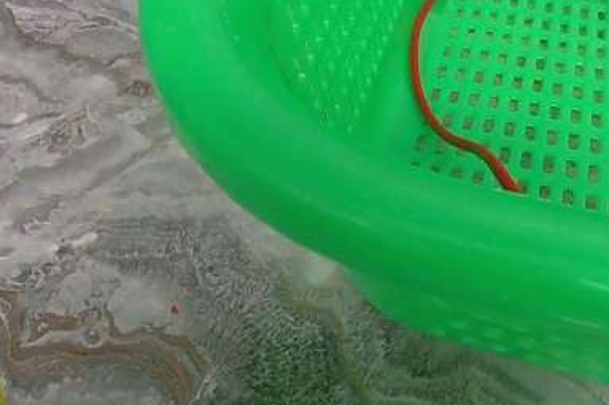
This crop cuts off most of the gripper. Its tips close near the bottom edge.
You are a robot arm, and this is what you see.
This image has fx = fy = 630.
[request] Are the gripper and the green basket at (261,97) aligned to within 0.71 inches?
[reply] no
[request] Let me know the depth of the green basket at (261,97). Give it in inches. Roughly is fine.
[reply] 4 inches
